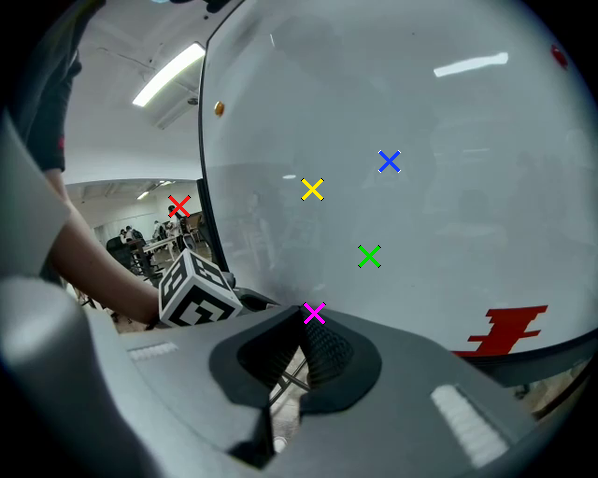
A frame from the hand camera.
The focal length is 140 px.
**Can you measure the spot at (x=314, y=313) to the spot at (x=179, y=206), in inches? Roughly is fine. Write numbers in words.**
One hundred ninety-five inches

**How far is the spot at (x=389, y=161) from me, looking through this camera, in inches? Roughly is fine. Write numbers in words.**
Four inches

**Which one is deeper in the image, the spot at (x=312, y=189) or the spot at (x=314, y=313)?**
The spot at (x=312, y=189)

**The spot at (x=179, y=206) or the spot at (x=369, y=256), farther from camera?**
The spot at (x=179, y=206)

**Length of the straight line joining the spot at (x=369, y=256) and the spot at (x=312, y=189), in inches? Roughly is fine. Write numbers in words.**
Four inches

